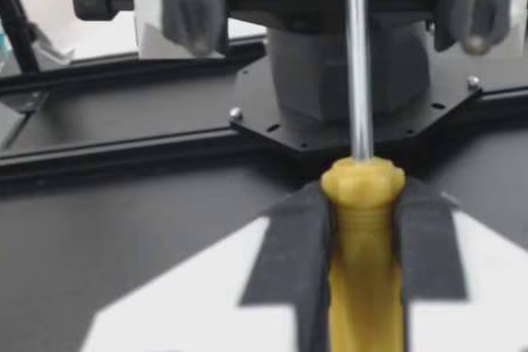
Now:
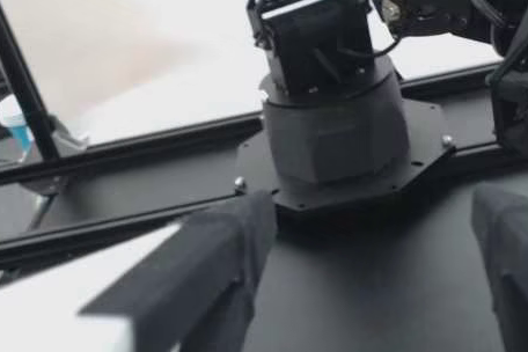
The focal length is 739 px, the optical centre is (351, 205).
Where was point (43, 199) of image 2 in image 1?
[19, 116]
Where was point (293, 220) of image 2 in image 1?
[294, 161]
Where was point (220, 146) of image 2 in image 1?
[216, 70]
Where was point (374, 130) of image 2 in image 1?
[392, 64]
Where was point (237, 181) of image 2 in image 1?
[233, 112]
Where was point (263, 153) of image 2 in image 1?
[264, 82]
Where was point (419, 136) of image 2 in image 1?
[442, 74]
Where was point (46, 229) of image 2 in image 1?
[18, 151]
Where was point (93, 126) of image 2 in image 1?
[79, 38]
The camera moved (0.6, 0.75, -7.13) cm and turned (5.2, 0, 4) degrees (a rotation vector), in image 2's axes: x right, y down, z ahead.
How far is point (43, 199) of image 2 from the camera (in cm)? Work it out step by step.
In image 1: (19, 116)
Lens distortion: small
With the camera's turn undone = (19, 116) rotated by (-5.2, 0, -4) degrees = (18, 207)
Parallax in x = 18 - 43 = -25 px
Pixels from centre = 18 - 351 = -333 px
Depth = (focal length * move right - pixels from centre * move ahead) / parallax = (739 * 0.6 - (-333) * (-7.13)) / (-25) = (443.4 - 2374.29) / (-25) = -1930.89 / (-25) = 77.2 cm
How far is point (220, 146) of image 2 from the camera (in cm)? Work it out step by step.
In image 1: (216, 70)
Lens distortion: small
With the camera's turn undone = (216, 70) rotated by (-5.2, 0, -4) degrees = (211, 148)
Parallax in x = 211 - 220 = -9 px, too small to triangulate
Depth ~ 81.2 cm
